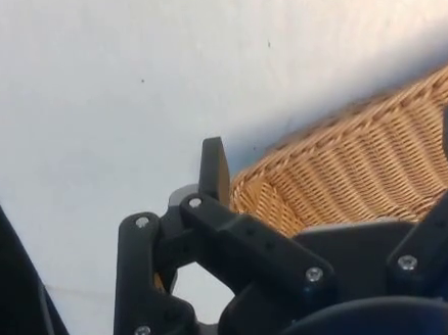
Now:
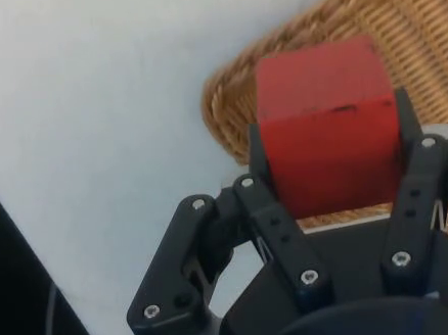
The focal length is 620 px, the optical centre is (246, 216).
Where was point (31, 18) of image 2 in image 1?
[87, 120]
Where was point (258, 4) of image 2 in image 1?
[261, 121]
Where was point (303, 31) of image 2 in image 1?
[304, 154]
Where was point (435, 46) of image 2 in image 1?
[378, 155]
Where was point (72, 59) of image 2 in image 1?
[113, 148]
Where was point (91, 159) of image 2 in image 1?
[111, 215]
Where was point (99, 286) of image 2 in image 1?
[94, 308]
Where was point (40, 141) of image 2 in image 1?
[71, 202]
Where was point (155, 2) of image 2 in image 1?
[187, 115]
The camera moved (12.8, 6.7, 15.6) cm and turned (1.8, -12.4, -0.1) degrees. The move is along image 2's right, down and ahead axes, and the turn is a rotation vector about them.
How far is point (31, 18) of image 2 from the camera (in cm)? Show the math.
Same point in image 1: (87, 120)
Lens distortion: small
With the camera's turn undone = (87, 120) rotated by (-1.8, 12.4, 0.1) degrees = (225, 142)
Shift in x = 225 - 31 = 194 px
Pixels from centre = 225 - 246 = -21 px
Depth = (focal length · move right - pixels from centre · move ahead) / shift = (620 · 12.8 - (-21) · 15.6) / 194 = (7936 - (-327.6)) / 194 = 8263.6 / 194 = 42.6 cm
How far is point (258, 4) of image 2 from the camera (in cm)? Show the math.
Same point in image 1: (261, 121)
Lens distortion: small
With the camera's turn undone = (261, 121) rotated by (-1.8, 12.4, 0.1) degrees = (398, 139)
Shift in x = 398 - 258 = 140 px
Pixels from centre = 398 - 246 = 152 px
Depth = (focal length · move right - pixels from centre · move ahead) / shift = (620 · 12.8 - 152 · 15.6) / 140 = (7936 - 2371.2) / 140 = 5564.8 / 140 = 39.7 cm
